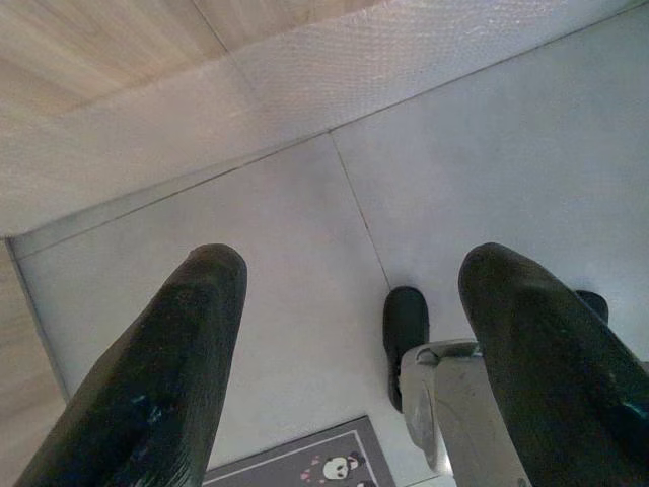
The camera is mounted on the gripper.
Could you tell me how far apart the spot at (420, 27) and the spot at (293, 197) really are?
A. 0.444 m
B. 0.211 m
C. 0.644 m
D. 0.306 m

D

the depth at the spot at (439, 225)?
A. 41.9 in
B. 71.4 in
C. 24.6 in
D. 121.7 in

C

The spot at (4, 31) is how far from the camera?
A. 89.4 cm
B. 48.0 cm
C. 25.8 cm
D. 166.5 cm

C

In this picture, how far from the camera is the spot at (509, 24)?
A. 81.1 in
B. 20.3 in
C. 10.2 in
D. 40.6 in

B

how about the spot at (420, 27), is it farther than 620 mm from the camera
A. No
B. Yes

A

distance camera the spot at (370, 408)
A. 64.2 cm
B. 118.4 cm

A

